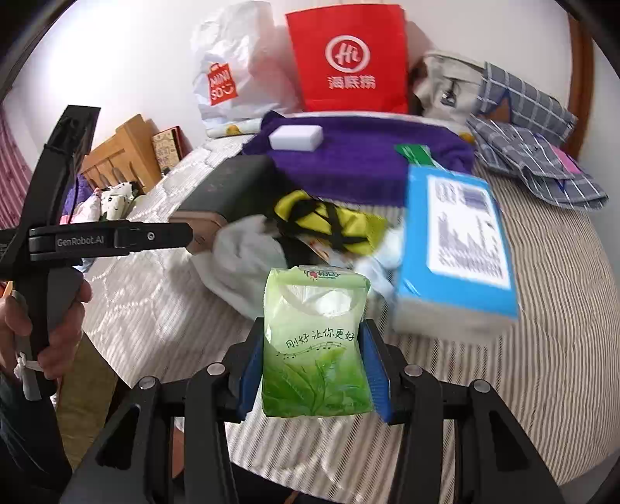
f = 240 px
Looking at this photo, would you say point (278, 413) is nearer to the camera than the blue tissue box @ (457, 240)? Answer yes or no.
yes
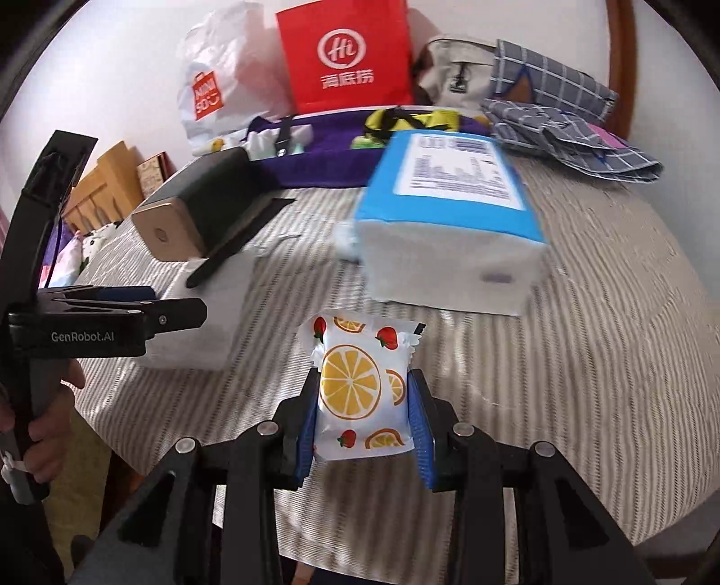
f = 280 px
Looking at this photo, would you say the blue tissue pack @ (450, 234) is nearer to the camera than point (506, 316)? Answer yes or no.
yes
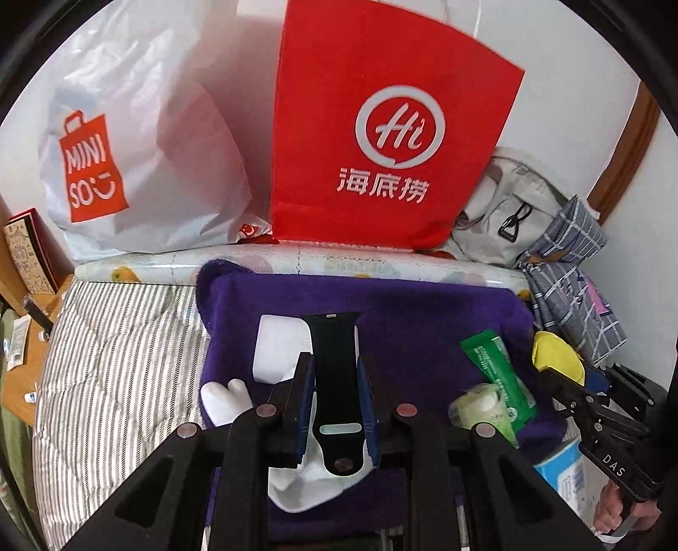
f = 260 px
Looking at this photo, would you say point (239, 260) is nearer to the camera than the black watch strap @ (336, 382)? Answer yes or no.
no
